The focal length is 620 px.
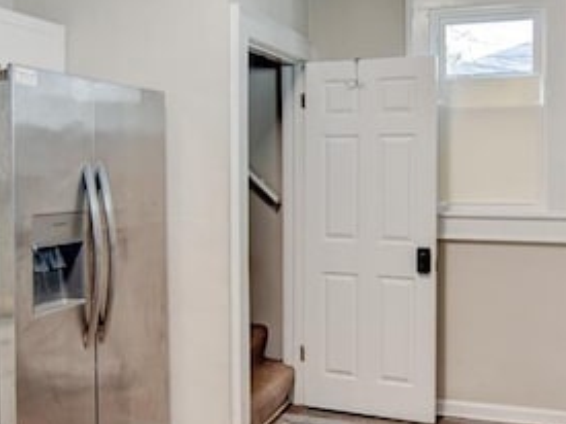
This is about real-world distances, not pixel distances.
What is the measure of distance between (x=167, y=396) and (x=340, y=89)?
6.02 feet

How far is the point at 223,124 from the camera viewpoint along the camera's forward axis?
284cm

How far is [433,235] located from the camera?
329 centimetres

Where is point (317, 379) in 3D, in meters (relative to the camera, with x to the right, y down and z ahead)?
(0.22, 0.96, 3.66)

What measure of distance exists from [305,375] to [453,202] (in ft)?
4.37

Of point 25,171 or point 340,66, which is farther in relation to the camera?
point 340,66

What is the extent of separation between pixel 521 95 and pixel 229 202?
175cm

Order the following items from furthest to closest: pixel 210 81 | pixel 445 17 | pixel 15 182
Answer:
pixel 445 17 → pixel 210 81 → pixel 15 182

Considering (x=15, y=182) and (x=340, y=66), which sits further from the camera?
(x=340, y=66)

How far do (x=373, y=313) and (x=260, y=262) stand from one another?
0.84 m

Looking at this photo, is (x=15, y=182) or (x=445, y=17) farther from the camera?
(x=445, y=17)

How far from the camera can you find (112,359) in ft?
8.60

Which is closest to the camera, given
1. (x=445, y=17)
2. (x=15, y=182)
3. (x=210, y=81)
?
(x=15, y=182)

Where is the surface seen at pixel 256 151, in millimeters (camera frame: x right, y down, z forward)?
(-155, -397, 3940)

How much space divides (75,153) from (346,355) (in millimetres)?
1951

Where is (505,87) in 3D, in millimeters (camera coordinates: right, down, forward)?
(1266, -708, 3335)

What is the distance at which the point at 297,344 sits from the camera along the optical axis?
372 centimetres

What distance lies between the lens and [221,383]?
9.60 ft

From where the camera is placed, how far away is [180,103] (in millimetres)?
2907

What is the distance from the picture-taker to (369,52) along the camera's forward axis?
3570mm

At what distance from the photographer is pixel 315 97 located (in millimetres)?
3533

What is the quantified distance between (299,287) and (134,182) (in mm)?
1340

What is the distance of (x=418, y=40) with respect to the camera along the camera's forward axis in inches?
136
